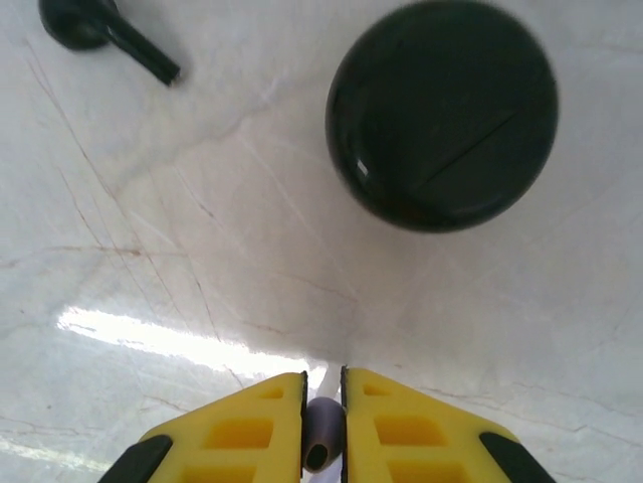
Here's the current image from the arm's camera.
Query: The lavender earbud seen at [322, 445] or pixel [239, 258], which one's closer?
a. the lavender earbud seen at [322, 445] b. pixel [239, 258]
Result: a. the lavender earbud seen at [322, 445]
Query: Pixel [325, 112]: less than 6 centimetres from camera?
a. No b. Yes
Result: a. No
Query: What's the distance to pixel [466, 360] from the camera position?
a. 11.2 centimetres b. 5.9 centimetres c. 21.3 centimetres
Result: a. 11.2 centimetres
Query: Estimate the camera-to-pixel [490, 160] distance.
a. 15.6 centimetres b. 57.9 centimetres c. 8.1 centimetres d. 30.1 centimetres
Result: c. 8.1 centimetres
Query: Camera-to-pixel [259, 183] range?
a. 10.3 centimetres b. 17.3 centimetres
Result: a. 10.3 centimetres
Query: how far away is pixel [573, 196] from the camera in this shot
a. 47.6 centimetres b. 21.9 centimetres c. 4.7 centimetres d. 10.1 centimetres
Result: d. 10.1 centimetres
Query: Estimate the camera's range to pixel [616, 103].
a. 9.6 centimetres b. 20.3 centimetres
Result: a. 9.6 centimetres
